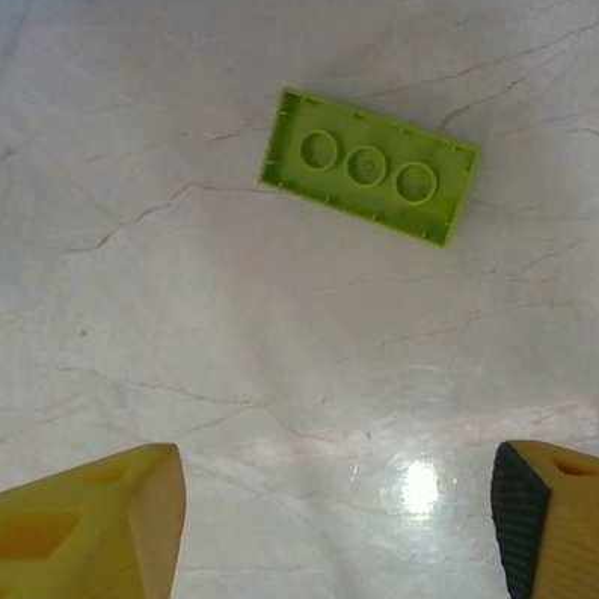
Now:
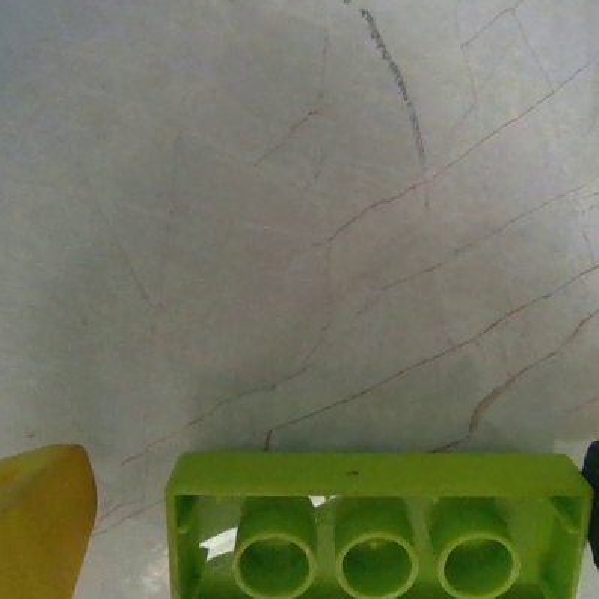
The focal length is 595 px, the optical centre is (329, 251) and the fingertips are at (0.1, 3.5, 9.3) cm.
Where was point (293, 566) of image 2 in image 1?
[327, 156]
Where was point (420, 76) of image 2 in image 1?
out of view
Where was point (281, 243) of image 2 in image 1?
out of view
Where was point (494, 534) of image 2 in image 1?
[428, 167]
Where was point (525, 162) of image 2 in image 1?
out of view
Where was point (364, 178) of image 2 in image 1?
out of view
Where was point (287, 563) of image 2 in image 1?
[324, 153]
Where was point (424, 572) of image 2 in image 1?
[387, 175]
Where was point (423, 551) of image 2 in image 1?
[389, 164]
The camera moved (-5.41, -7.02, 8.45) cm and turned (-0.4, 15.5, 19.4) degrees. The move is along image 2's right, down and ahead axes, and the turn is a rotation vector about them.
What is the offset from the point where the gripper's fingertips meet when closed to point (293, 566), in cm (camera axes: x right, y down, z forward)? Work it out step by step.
In image 1: (327, 156)
Lens distortion: small
Corrected for the turn = (327, 156) rotated by (0.4, -15.5, -19.4) degrees = (130, 182)
Parallax in y = 182 - 566 = -384 px
Pixels from centre = 182 - 251 = -69 px
Depth = (focal length * move down - pixels from centre * move ahead) / parallax = (595 * (-7.02) - (-69) * 8.45) / (-384) = (-4176.9 - (-583.05)) / (-384) = -3593.85 / (-384) = 9.4 cm
Right of the camera = (x - centre x) * depth / focal length = (293 - 329) * 9.4 / 595 = -0.6 cm
Down from the camera = (y - centre y) * depth / focal length = (566 - 251) * 9.4 / 595 = 5.0 cm
From the fingertips = (right, down, depth) - fingertips = (-0.6, 5.0, 9.4) - (0.1, 3.5, 9.3) = (-0.7, 1.5, 0.1) cm
Between the fingers? maybe
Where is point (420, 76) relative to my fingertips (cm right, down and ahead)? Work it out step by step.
In image 1: out of view, so can't triangulate
Estimated depth ~ 8.6 cm
Right of the camera = (x - centre x) * depth / focal length = (420 - 329) * 8.6 / 595 = 1.3 cm
Down from the camera = (y - centre y) * depth / focal length = (76 - 251) * 8.6 / 595 = -2.5 cm
From the fingertips = (right, down, depth) - fingertips = (1.3, -2.5, 8.6) - (0.1, 3.5, 9.3) = (1.2, -6.0, -0.7) cm
Between the fingers? no
